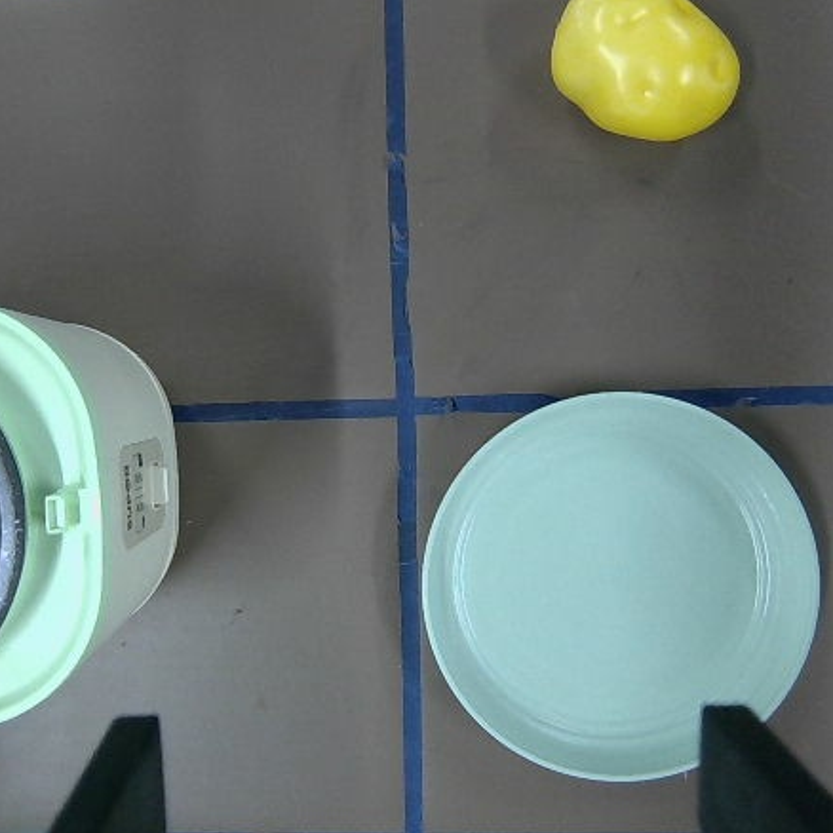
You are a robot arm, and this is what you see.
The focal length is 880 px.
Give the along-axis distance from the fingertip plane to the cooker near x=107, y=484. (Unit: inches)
Roughly 7.1 inches.
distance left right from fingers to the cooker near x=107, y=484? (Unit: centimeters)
About 10.9 centimeters left, I think.
